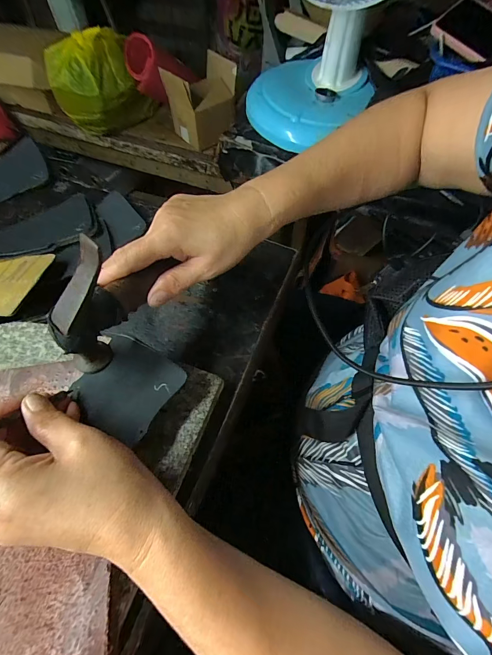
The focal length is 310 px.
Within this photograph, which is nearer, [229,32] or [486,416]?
[486,416]

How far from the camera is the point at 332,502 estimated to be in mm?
315

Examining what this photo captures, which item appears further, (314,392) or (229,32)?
(229,32)

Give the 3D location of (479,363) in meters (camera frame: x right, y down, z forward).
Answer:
(0.152, 0.023, 0.205)

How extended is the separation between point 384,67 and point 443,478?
0.78m

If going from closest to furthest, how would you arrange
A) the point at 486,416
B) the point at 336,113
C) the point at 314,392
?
the point at 486,416, the point at 314,392, the point at 336,113

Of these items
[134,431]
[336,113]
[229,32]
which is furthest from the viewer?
[229,32]

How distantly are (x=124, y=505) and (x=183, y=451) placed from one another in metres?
0.08

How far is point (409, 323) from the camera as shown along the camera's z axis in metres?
0.25

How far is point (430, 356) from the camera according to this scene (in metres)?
0.23

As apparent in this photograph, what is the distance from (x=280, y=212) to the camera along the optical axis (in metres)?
0.26

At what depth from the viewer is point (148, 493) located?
180 mm

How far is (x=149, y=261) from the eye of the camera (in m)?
0.24

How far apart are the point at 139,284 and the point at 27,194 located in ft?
1.06

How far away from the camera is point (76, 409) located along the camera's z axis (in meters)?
0.24

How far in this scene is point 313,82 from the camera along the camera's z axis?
2.060 ft

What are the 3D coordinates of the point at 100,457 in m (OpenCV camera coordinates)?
(-0.084, 0.076, 0.179)

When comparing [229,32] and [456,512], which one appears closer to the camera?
[456,512]

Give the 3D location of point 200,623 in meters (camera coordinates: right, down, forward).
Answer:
(-0.024, 0.156, 0.163)

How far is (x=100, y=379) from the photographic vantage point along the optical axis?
0.841 feet

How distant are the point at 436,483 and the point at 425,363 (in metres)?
0.08

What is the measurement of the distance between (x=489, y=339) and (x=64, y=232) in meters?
0.43

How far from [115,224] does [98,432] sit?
282mm
